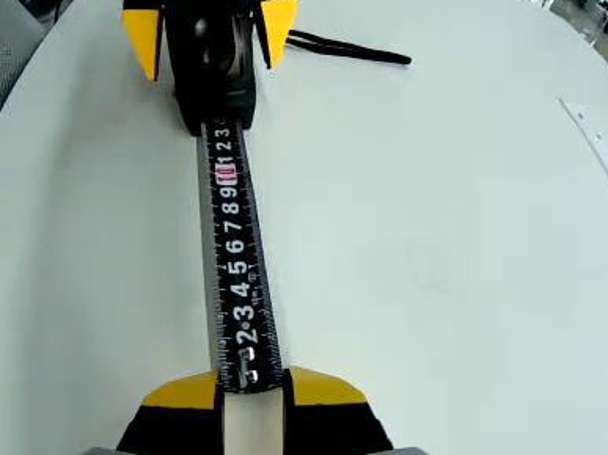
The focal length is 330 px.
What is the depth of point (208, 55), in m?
0.149
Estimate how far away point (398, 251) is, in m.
0.154
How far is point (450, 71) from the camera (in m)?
0.241
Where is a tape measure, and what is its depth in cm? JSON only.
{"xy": [242, 322], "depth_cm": 12.5}
